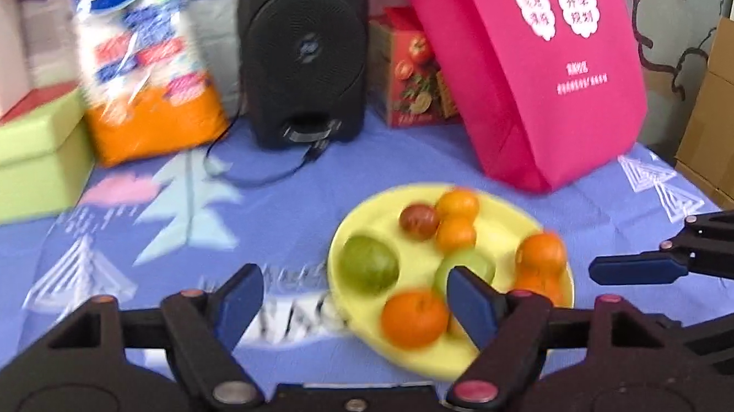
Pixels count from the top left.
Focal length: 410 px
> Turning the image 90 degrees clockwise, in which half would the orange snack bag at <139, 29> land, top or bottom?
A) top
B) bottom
A)
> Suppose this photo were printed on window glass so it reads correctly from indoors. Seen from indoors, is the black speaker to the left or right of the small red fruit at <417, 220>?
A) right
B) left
B)
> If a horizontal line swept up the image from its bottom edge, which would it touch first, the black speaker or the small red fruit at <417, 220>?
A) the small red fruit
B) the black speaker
A)
